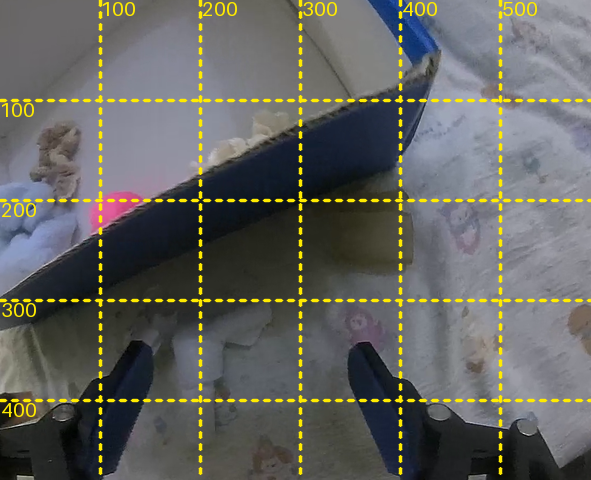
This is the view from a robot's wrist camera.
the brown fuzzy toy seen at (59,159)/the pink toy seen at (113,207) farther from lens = brown fuzzy toy
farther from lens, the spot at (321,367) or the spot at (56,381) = spot at (56,381)
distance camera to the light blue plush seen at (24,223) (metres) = 0.18
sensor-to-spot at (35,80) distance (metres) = 0.21
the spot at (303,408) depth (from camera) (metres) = 0.14
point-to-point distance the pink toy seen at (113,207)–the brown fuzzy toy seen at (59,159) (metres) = 0.10
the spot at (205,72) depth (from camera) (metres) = 0.19
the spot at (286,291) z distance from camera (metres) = 0.16
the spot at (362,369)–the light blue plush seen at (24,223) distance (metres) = 0.24
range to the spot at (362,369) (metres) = 0.10
